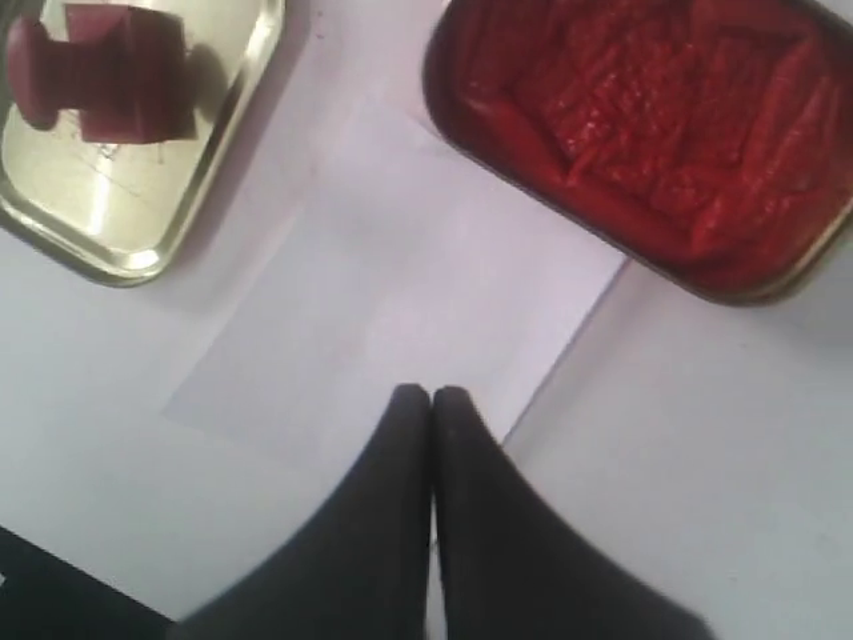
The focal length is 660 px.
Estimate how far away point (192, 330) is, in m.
0.247
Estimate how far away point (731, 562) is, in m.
0.250
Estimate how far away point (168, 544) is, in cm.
27.5
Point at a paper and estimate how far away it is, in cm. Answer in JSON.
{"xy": [421, 272], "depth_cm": 23.2}
